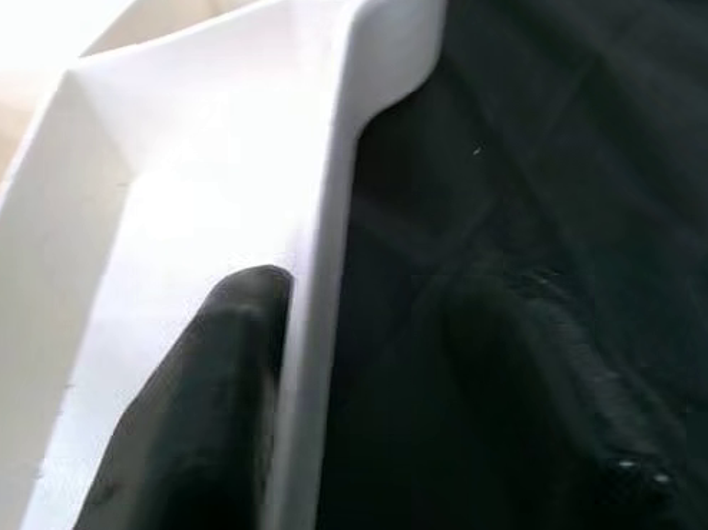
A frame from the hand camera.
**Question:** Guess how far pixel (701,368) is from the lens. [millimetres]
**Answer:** Roughly 122 millimetres

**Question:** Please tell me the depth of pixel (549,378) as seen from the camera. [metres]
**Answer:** Roughly 0.065 metres

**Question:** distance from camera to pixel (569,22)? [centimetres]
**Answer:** Roughly 20.3 centimetres

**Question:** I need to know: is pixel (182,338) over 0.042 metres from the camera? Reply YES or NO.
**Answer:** YES

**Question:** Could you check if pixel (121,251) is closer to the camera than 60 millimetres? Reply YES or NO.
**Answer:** NO

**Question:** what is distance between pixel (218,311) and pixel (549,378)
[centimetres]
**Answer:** Roughly 4.1 centimetres

